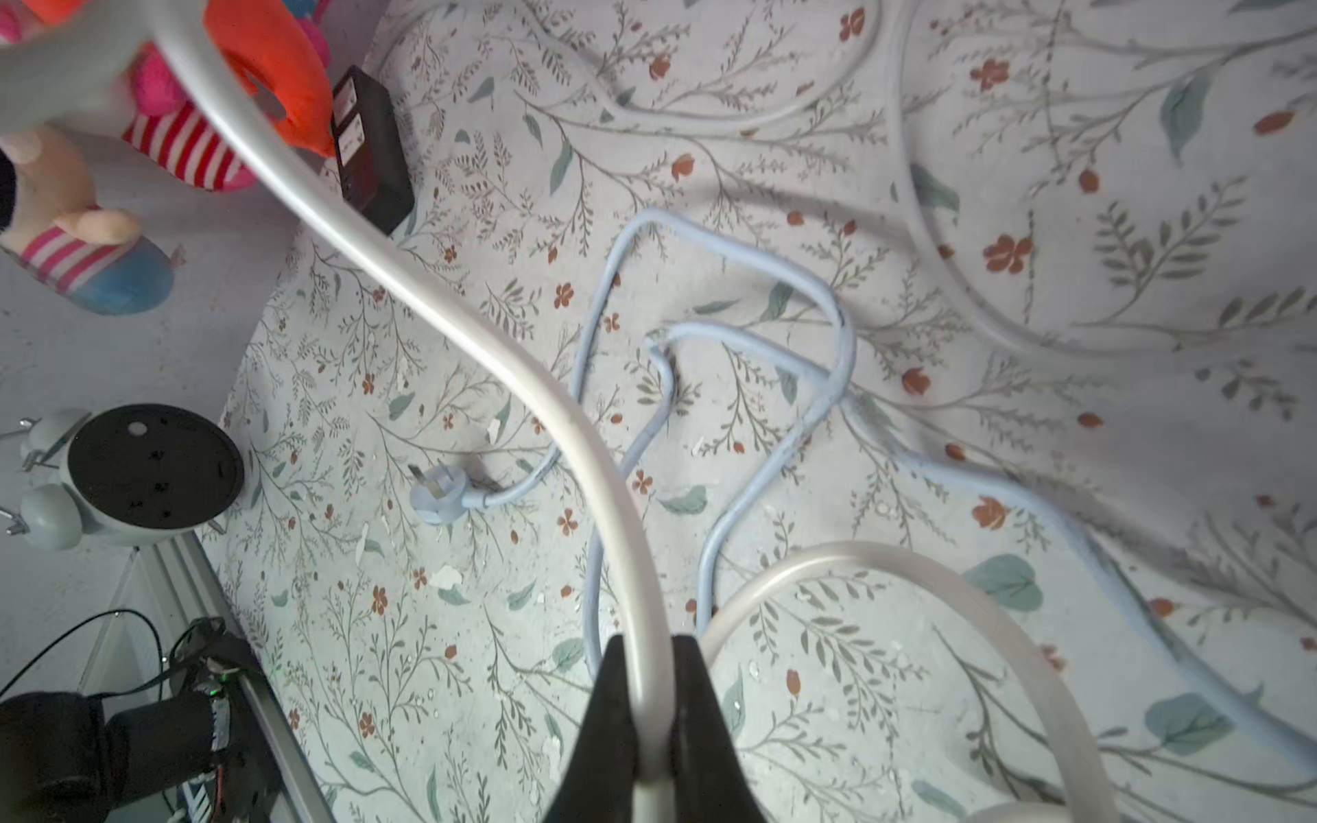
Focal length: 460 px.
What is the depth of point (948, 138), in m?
0.21
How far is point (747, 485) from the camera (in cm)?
21.6
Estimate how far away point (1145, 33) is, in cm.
18.4
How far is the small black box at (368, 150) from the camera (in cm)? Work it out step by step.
True size ≈ 6.2 cm
Endpoints: (334, 158), (401, 143)
Size in the image = √((401 − 334)² + (158 − 143)²) = 69 px
Distance from the camera = focal length × true size / size in the image = 460 × 6.2 / 69 = 41.3 cm
